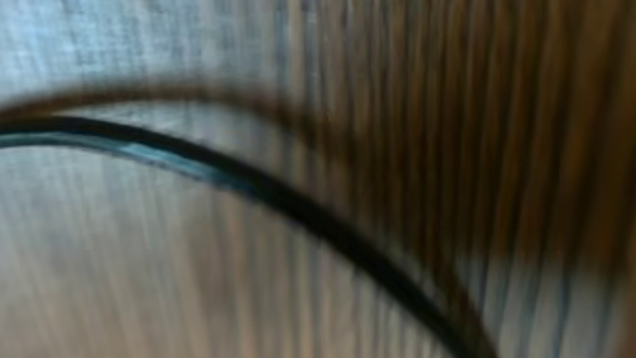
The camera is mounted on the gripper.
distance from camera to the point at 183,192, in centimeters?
Around 10.0 cm
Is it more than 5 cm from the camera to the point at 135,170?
Yes
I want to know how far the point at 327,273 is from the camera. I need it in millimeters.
Around 101 mm
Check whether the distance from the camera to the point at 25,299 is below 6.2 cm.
No
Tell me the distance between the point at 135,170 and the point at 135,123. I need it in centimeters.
Around 0.9 cm
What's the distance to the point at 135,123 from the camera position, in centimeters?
Around 9.6 cm
